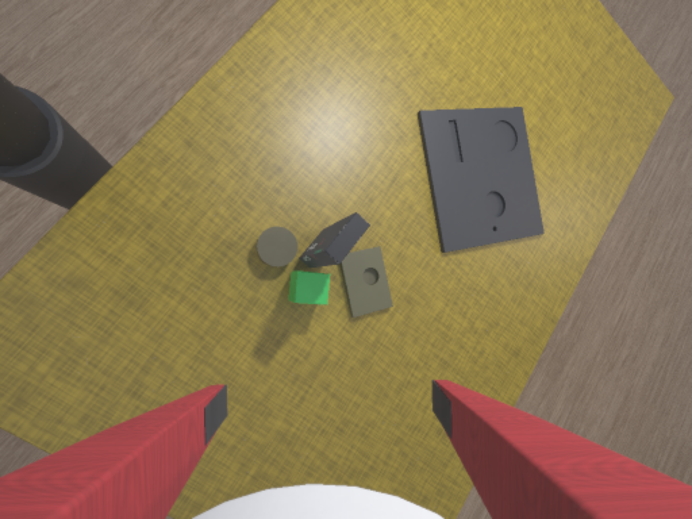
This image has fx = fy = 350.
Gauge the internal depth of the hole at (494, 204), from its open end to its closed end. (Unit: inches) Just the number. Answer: 0.2
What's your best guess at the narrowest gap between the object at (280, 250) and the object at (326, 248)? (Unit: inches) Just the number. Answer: 0.3
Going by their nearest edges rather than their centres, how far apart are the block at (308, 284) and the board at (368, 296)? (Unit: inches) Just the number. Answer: 1.1
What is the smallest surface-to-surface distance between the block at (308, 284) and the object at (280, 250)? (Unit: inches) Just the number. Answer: 0.4
